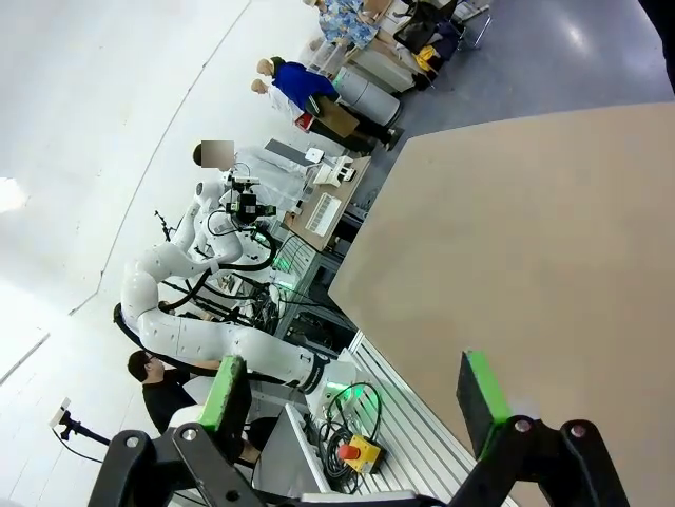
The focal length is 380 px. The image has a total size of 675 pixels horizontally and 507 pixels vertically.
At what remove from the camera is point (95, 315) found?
3.578 metres

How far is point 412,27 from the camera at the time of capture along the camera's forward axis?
3337 millimetres

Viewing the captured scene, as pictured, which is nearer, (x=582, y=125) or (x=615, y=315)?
(x=615, y=315)

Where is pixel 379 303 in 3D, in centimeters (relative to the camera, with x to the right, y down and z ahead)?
(9.7, 10.4, 92.8)

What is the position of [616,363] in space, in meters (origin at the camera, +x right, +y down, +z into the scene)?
(0.325, 0.120, 0.354)

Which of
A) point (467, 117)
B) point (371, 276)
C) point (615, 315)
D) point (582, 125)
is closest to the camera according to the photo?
point (615, 315)

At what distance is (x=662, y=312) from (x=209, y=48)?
13.939 ft

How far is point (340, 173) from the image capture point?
2347mm

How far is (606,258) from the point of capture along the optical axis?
1.394 feet

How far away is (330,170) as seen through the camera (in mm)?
2464

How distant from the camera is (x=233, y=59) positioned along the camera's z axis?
140.66 inches

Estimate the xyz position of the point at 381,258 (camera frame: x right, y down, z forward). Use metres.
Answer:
(0.113, -0.008, 1.033)

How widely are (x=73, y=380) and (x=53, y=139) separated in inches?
101.53

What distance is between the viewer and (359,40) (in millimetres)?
3403

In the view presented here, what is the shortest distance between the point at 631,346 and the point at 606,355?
0.034 m

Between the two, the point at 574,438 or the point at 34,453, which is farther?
the point at 34,453

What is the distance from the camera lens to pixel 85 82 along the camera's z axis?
311.2cm

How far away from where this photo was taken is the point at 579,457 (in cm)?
8.4

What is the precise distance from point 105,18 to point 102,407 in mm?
3809

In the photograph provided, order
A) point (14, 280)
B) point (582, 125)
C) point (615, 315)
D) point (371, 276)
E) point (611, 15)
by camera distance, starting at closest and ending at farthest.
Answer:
point (615, 315) < point (582, 125) < point (371, 276) < point (611, 15) < point (14, 280)

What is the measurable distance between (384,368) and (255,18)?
392.5 cm

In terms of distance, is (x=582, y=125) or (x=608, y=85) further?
(x=608, y=85)

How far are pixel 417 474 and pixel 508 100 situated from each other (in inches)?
99.01
